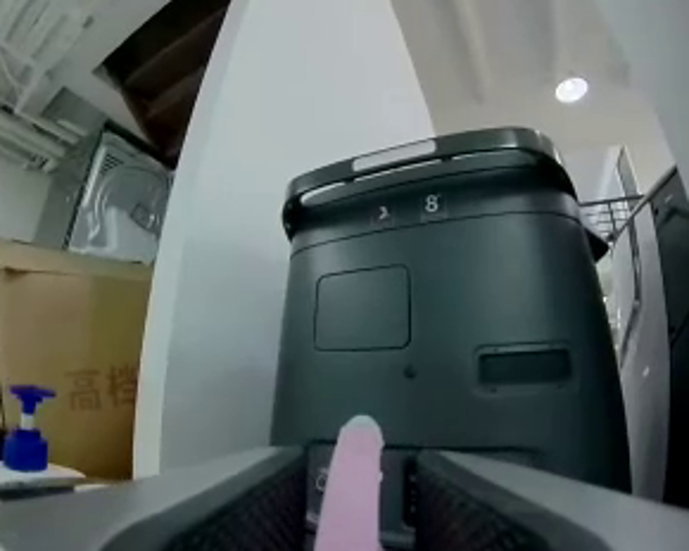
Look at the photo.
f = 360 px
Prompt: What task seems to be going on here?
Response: The gripper seems to be handling a pink stick-like object in front of a large dark bin.

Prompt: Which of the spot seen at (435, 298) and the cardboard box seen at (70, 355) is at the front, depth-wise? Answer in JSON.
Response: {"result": "spot seen at (435, 298)"}

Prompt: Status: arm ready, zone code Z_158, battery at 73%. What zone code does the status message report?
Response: The zone code reported is Z_158.

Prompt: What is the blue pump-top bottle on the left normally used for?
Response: A pump bottle like that is normally used to dispense a liquid such as soap or lotion.

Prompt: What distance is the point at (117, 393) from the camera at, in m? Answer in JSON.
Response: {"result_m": 0.694}

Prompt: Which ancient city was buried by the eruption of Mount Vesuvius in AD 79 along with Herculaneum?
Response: Pompeii was buried by that eruption along with Herculaneum.

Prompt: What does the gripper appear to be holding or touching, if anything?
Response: It appears to have a pink, rounded-tip object between its jaws.

